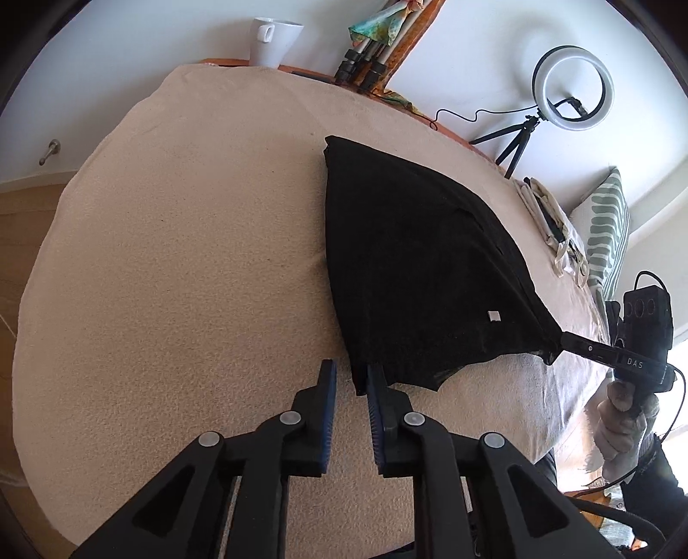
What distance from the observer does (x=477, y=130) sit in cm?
51.7

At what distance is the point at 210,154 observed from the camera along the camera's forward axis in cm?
17.0

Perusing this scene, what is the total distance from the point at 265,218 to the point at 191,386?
0.375 feet

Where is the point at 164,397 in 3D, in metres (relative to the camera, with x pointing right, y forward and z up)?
(-0.089, 0.099, -0.049)

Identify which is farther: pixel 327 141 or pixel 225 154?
pixel 327 141

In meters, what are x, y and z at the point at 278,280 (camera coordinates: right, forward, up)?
(-0.040, 0.152, 0.010)

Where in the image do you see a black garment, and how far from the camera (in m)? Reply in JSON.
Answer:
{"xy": [412, 267], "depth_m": 0.180}

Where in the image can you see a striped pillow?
(602, 232)

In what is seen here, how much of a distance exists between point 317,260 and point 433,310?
8.5 centimetres

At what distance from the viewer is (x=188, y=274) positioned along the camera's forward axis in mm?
129

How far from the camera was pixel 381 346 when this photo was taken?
146 millimetres

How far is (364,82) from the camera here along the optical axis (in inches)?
14.30

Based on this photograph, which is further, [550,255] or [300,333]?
[550,255]

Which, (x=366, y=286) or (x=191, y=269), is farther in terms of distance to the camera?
(x=366, y=286)

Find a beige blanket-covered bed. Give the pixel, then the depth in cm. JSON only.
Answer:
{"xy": [193, 257], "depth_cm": 13.4}

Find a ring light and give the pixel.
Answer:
(567, 87)

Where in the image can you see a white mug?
(275,41)

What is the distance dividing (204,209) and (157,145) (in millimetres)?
96

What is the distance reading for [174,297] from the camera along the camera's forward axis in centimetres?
12.0

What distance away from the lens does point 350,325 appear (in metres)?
0.148

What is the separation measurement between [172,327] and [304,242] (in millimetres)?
99

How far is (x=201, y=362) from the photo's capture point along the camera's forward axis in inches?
4.50
